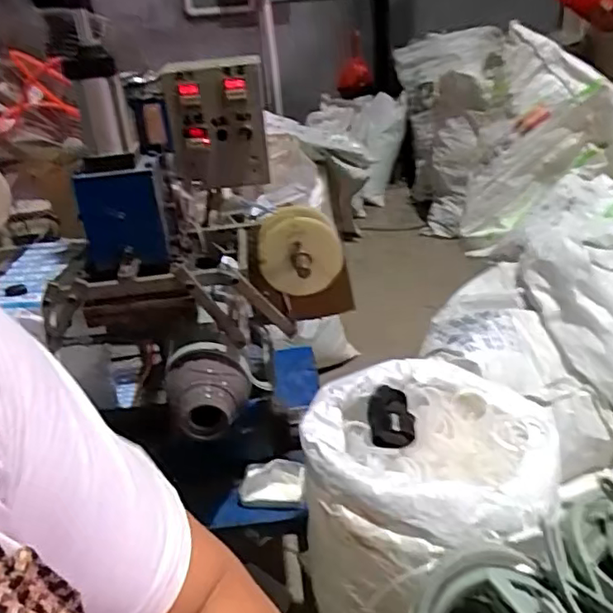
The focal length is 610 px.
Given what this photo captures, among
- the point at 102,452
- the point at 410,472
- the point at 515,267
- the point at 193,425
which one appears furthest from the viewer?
the point at 515,267

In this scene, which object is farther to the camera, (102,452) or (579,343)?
(579,343)

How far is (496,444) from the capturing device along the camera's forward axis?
37.41 inches

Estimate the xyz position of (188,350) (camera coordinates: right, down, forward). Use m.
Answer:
(-0.210, 0.079, 1.076)

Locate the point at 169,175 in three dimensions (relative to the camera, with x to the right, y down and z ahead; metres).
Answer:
(-0.229, -0.219, 1.013)

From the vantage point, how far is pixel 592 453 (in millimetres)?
1152

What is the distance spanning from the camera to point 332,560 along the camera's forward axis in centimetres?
88.6

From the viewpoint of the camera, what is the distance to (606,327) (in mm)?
1162

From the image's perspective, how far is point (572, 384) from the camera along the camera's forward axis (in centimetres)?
115.5

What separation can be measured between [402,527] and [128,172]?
2.119 feet

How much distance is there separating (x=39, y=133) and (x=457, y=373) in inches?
66.03

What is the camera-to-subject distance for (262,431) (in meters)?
1.255

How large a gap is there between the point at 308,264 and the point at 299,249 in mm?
29

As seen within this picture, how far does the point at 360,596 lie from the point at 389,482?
178mm

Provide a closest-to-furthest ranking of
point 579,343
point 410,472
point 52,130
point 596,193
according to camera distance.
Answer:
point 410,472 < point 579,343 < point 596,193 < point 52,130

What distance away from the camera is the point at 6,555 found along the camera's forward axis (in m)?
0.234

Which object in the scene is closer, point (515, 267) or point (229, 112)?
point (229, 112)

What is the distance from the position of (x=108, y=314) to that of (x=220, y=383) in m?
0.225

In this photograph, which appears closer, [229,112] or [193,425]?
[193,425]

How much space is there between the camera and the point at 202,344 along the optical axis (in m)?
1.090

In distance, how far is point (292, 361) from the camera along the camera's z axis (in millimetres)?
1549

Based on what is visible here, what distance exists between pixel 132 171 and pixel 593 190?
52.10 inches

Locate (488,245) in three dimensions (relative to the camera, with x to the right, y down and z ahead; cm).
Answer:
(58.2, -19.4, 195.9)
